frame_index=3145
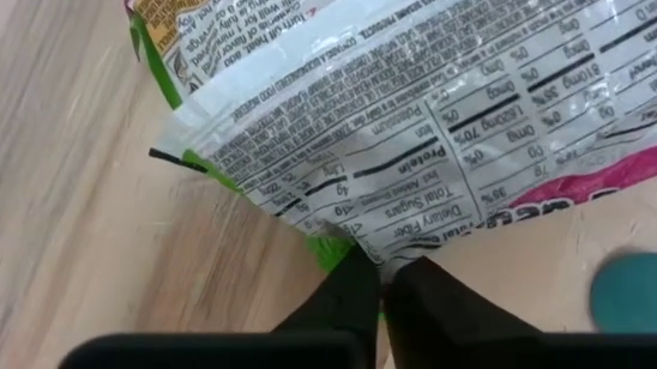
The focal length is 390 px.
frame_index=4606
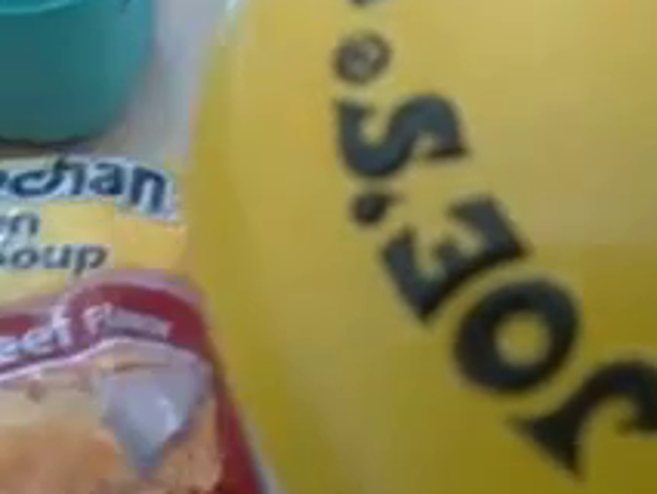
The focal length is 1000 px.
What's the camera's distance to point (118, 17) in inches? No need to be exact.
about 14 inches
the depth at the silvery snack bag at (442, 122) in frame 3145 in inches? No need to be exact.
about 3 inches
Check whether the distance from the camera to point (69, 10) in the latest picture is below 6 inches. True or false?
false
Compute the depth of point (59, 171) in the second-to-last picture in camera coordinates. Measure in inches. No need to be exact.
about 4 inches
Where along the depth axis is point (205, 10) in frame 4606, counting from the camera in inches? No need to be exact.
about 17 inches
